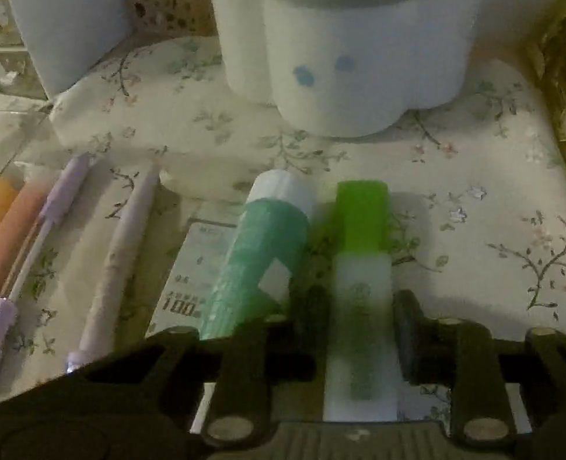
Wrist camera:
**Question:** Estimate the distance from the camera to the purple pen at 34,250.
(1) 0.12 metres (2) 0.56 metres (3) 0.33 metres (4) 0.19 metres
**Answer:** 4

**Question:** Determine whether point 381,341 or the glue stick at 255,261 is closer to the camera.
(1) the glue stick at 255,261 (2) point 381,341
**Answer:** 2

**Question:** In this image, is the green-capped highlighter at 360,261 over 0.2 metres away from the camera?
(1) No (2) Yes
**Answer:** 1

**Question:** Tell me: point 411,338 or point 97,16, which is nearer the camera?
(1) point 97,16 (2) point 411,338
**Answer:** 2

